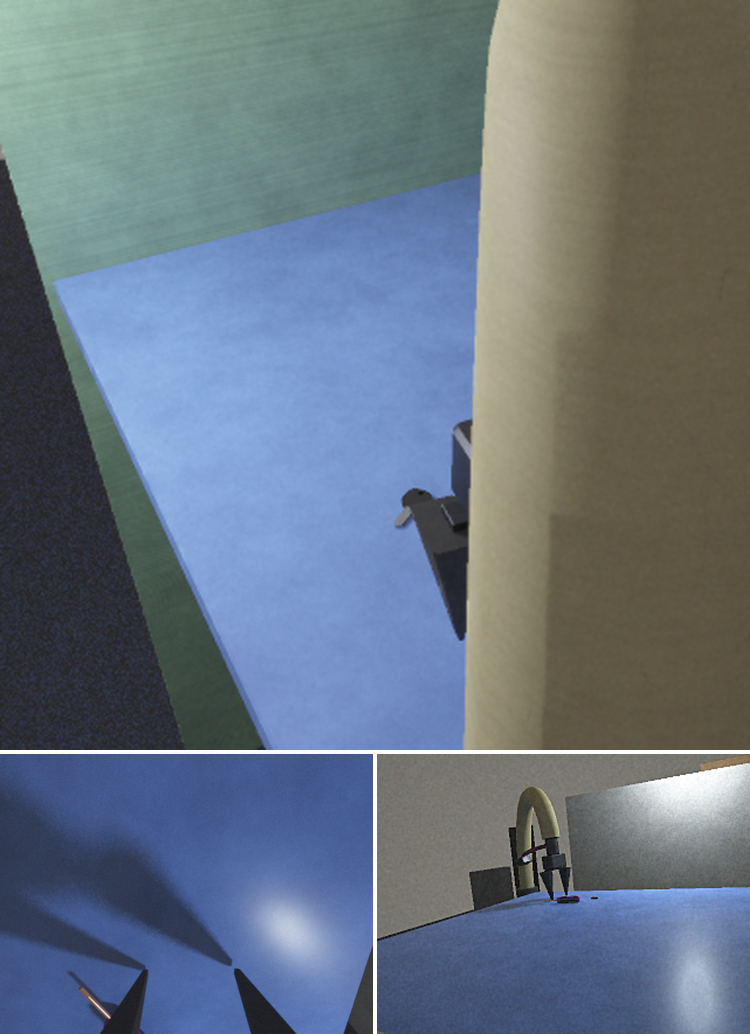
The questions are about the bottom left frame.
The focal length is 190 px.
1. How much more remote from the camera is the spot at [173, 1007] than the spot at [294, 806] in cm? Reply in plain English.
6.9 centimeters more distance.
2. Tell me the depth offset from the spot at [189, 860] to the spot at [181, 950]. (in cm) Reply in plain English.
by 3.1 centimeters
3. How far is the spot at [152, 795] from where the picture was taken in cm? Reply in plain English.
10.8 centimeters or so.
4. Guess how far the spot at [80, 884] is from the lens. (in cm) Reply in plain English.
About 12.7 centimeters from the camera.
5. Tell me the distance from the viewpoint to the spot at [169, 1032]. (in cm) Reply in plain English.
Somewhere near 19.8 centimeters.
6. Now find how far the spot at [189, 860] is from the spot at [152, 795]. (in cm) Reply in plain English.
They're about 4.3 centimeters apart.
